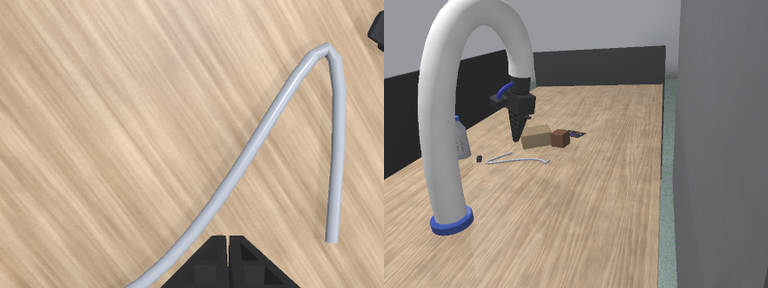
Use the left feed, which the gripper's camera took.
Q: Is the spot at pixel [5, 217] less than 87 millimeters out from the lens?
A: No.
Q: In this picture, how far from the camera is the spot at pixel [95, 111]? Roughly is fine. Tell me briefly.
A: The spot at pixel [95, 111] sits about 190 millimeters away.
Q: Tell me the distance between the camera and the spot at pixel [56, 140]. Roughly is fine. Tell me briefly.
A: Maybe 188 millimeters.
Q: How far is the spot at pixel [297, 39] from where the picture was taken? Roughly is fine. Tell me briefly.
A: I'd say 203 millimeters.
